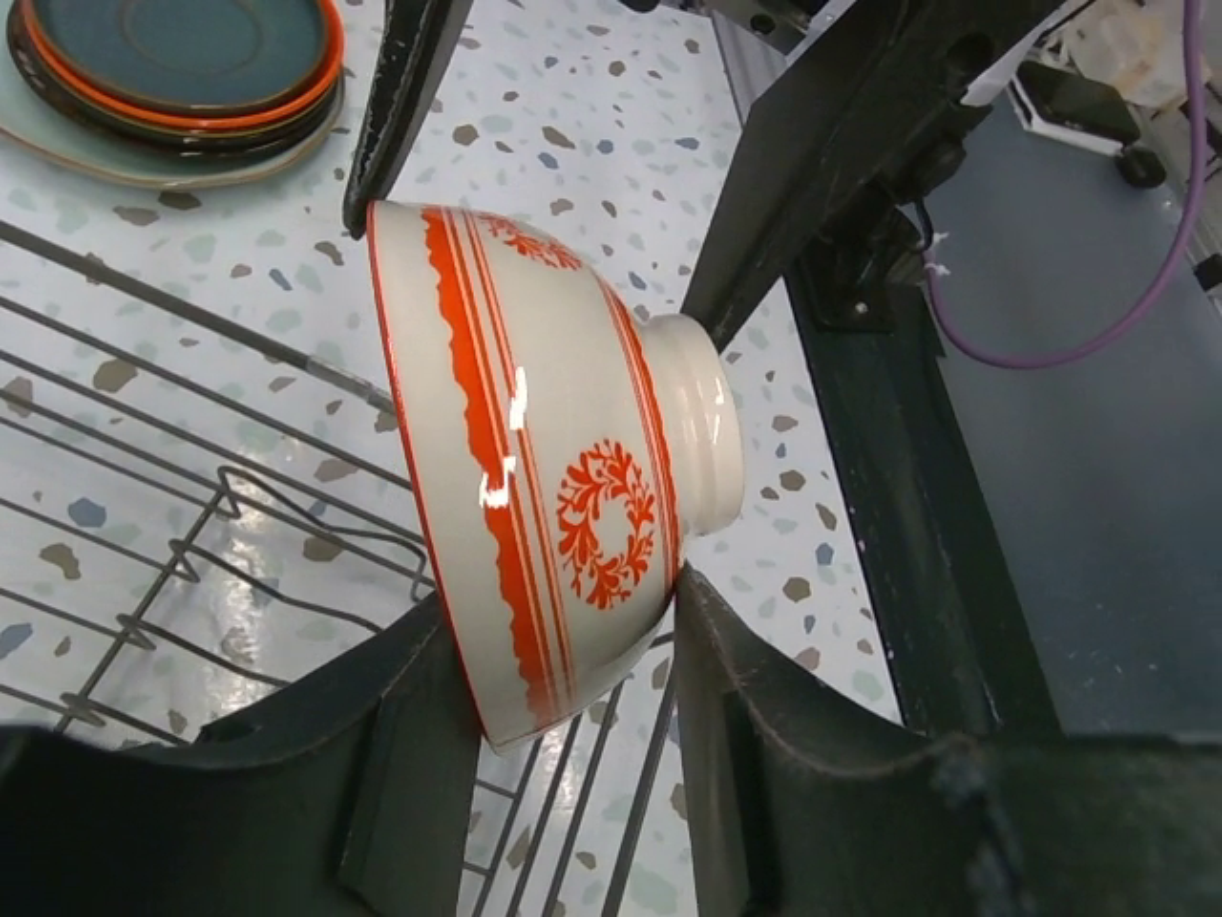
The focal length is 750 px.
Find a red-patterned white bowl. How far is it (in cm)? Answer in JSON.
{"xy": [569, 428], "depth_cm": 11.5}
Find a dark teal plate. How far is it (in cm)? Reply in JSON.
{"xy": [205, 58], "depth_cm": 39.4}
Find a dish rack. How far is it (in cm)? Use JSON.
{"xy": [235, 501], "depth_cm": 34.5}
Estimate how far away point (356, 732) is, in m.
0.07
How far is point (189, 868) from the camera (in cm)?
4.0
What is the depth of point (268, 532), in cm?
34.5
